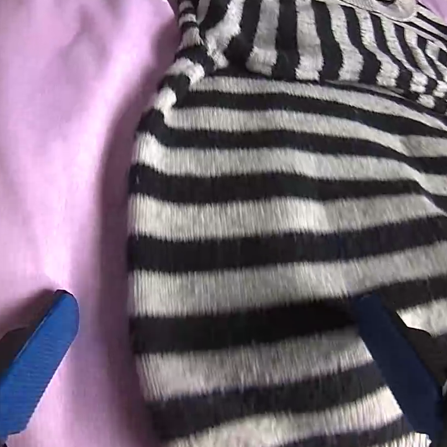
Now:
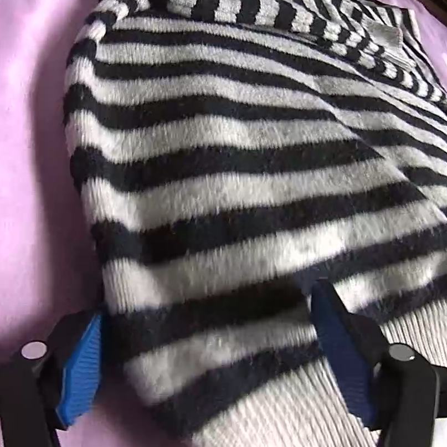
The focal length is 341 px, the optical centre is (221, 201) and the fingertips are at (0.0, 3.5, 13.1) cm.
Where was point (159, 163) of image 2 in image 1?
[232, 246]
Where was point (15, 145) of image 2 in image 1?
[79, 228]
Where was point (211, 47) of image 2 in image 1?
[292, 113]
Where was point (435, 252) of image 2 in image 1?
out of view
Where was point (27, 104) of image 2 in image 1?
[94, 183]
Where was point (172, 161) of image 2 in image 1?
[246, 246]
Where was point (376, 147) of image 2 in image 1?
out of view
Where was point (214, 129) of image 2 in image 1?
[291, 214]
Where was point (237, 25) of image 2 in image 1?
[320, 82]
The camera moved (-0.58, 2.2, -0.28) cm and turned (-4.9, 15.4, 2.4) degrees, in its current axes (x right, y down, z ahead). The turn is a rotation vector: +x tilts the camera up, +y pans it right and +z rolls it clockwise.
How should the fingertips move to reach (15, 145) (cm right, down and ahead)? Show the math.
In image 1: (79, 228)
Lens distortion: too large to triangulate
Estimated depth ≈ 11.3 cm
Right of the camera ≈ -7.9 cm
Down from the camera ≈ -2.2 cm
Offset = (right, down, depth) − fingertips = (-7.9, -2.2, 11.3) − (0.0, 3.5, 13.1) = (-7.9, -5.7, -1.8) cm
Between the fingers? no
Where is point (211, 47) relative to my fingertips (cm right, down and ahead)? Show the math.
In image 1: (292, 113)
Lens distortion: too large to triangulate
Estimated depth ≈ 16.6 cm
Right of the camera ≈ -0.5 cm
Down from the camera ≈ -8.1 cm
Offset = (right, down, depth) − fingertips = (-0.5, -8.1, 16.6) − (0.0, 3.5, 13.1) = (-0.5, -11.6, 3.5) cm
Between the fingers? no
